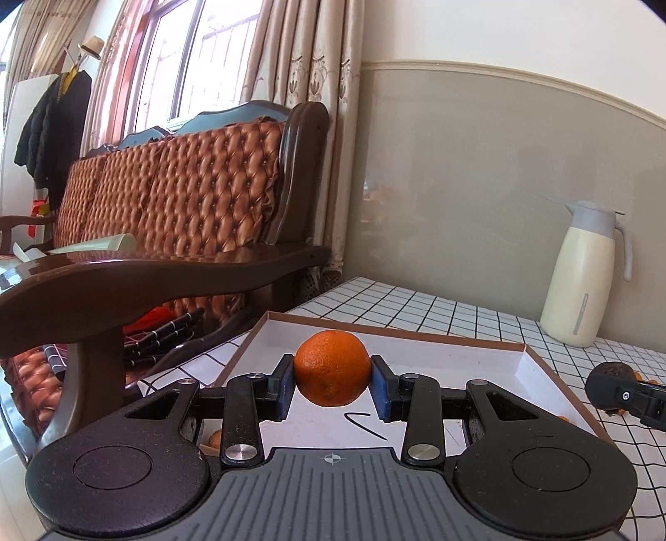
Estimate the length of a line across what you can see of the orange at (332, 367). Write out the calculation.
Physical size ≈ 3.5 cm
Edges: (332, 329), (332, 407)
Size in pixels = 407 - 329 = 78 px
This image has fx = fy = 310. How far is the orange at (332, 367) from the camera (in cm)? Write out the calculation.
Distance = focal length · physical size / size in pixels = 310 · 3.5 / 78 = 13.9 cm
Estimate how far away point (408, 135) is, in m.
0.64
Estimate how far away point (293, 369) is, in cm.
13.3
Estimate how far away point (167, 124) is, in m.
1.11
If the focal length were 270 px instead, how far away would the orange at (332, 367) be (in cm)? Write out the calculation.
Distance = focal length · physical size / size in pixels = 270 · 3.5 / 78 = 12.1 cm
